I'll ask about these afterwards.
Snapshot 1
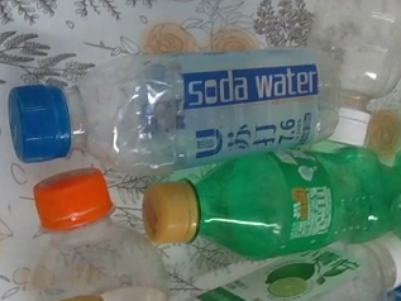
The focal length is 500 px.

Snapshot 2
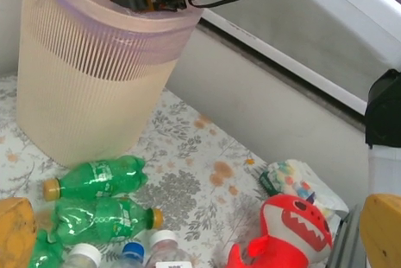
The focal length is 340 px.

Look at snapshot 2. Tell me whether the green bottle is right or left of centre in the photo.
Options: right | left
left
